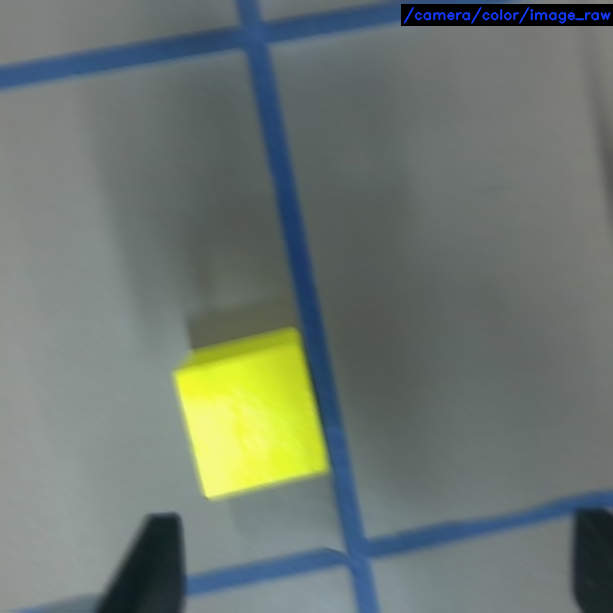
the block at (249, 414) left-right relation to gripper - Left.
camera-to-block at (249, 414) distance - 0.246 m.
